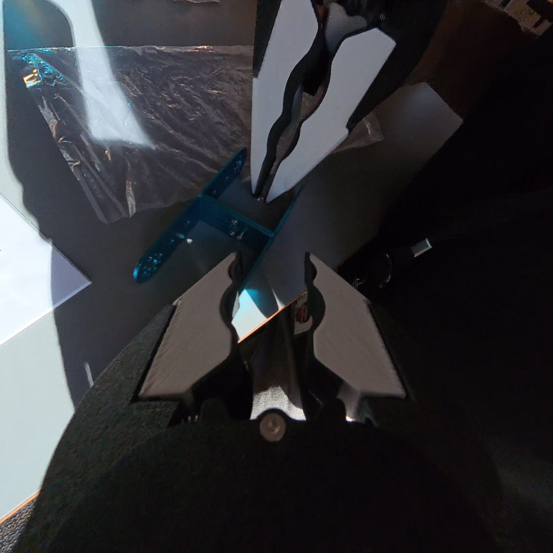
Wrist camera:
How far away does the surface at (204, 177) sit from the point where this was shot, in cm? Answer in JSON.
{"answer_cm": 18.5}

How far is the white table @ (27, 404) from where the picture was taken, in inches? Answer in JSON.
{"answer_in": 4.3}

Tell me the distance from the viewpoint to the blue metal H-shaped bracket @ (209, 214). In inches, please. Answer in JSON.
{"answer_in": 6.3}

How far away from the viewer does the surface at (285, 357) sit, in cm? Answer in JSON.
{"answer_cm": 15.5}

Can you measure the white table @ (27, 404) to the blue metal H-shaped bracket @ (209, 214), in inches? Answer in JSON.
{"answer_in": 5.3}

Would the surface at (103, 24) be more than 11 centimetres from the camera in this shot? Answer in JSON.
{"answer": true}

